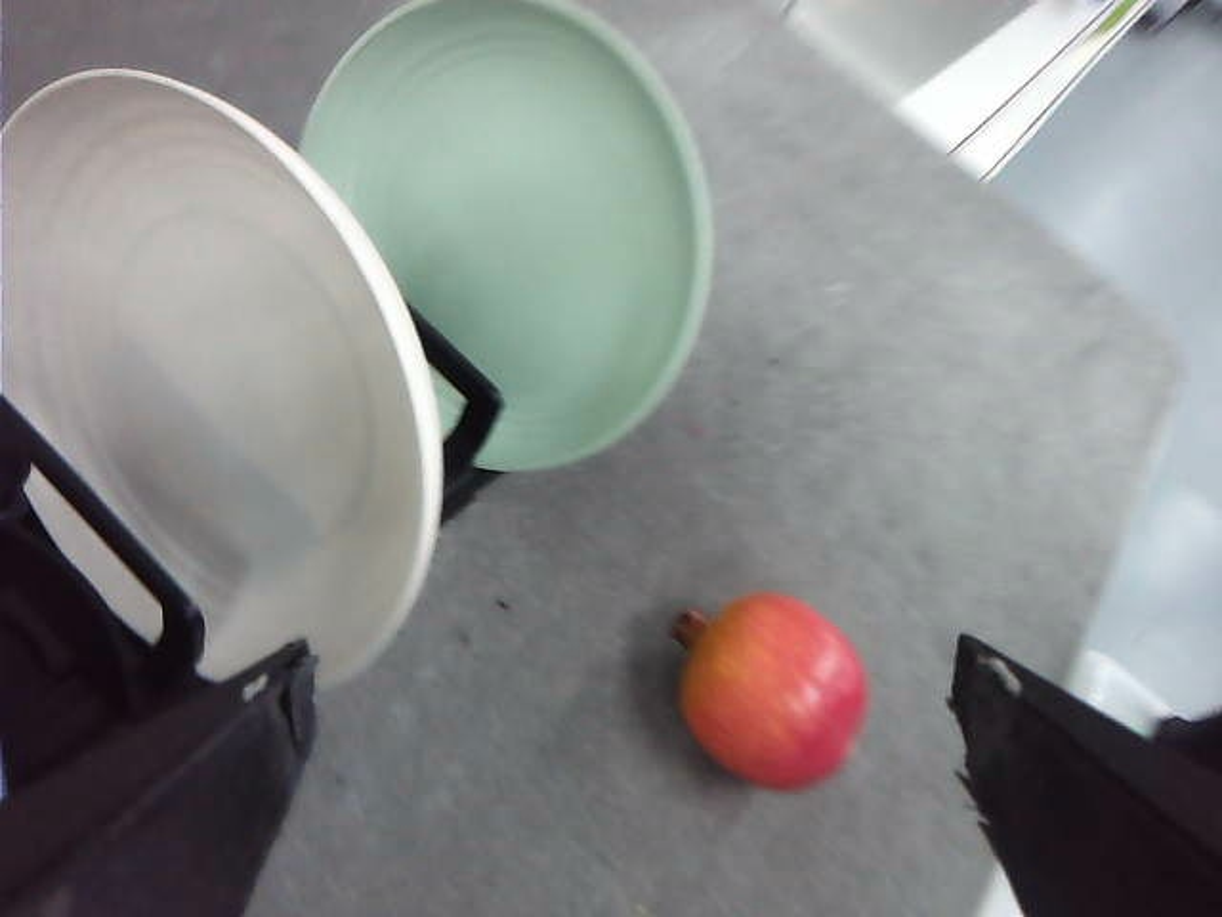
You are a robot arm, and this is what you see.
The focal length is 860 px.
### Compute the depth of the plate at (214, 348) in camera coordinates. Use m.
About 0.307 metres.

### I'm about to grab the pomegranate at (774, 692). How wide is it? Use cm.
About 8.1 centimetres.

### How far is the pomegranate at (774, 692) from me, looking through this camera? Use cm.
About 35.5 centimetres.

